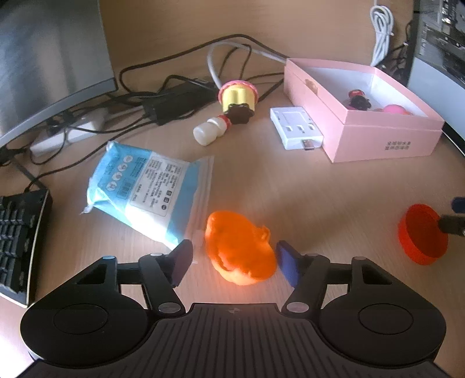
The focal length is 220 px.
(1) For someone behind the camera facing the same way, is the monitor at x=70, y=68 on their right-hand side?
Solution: no
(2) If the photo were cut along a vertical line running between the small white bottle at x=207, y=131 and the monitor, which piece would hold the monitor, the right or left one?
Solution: left
